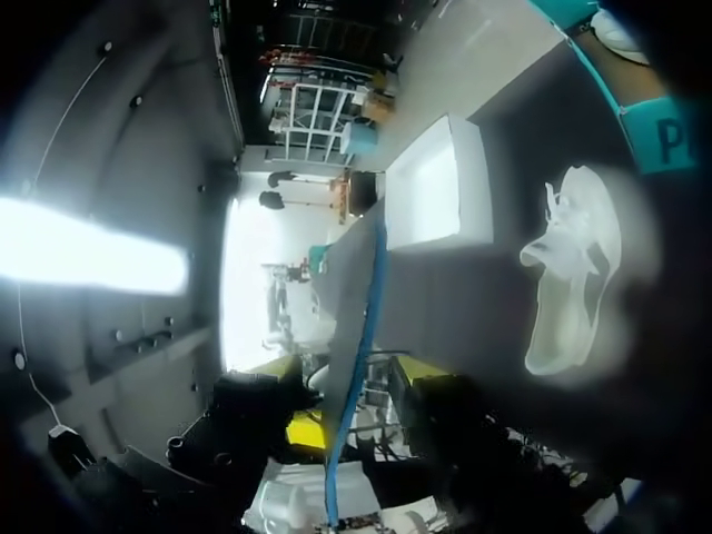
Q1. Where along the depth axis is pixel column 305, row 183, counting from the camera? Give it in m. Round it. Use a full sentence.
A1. Looking through the camera, pixel column 305, row 183 is about 4.62 m away.

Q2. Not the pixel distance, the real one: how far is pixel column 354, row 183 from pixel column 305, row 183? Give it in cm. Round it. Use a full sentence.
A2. The direct distance between pixel column 354, row 183 and pixel column 305, row 183 works out to 350 cm.

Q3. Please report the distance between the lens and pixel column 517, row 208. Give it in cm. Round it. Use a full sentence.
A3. Along the camera's viewing axis, pixel column 517, row 208 is 35 cm out.

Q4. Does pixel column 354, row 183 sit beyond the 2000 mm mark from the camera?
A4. No

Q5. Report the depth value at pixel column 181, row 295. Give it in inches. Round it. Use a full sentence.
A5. From where the picture was taken, pixel column 181, row 295 is about 136 in away.

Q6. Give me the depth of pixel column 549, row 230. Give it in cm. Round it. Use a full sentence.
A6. The distance from the camera to pixel column 549, row 230 is 20 cm.

